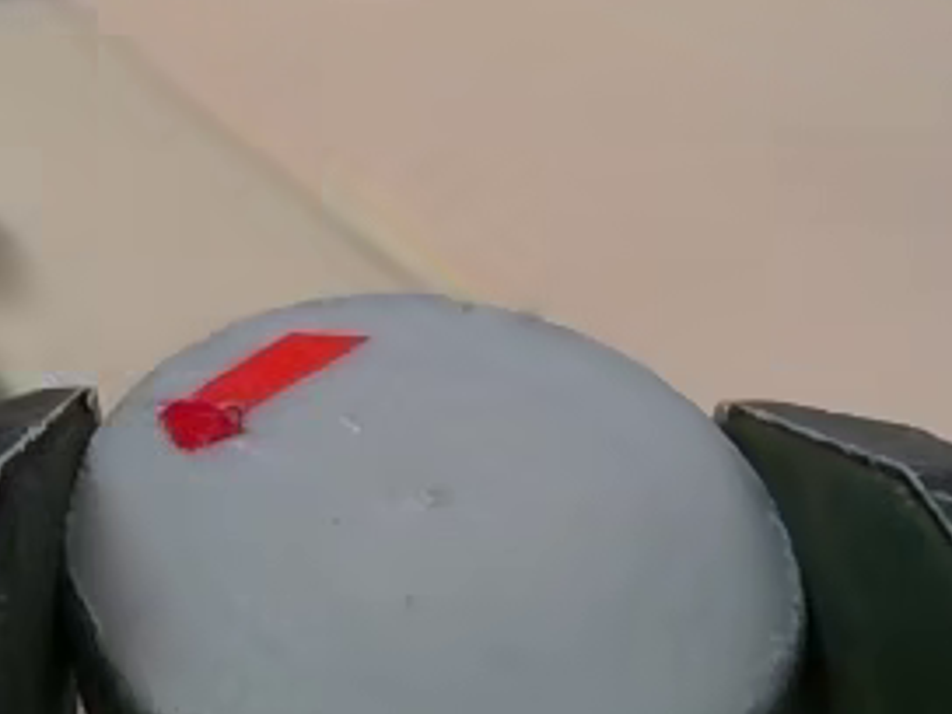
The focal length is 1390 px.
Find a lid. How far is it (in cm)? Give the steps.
Location: (428, 600)
Opposite edges: (68, 612), (803, 612)
Apparent size = 803 - 68 = 735 px
Actual size ≈ 4.5 cm
Depth = focal length · actual size / apparent size = 1390 · 4.5 / 735 = 8.5 cm
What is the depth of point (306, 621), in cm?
8.2
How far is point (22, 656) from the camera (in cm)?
7.7
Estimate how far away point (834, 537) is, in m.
0.083
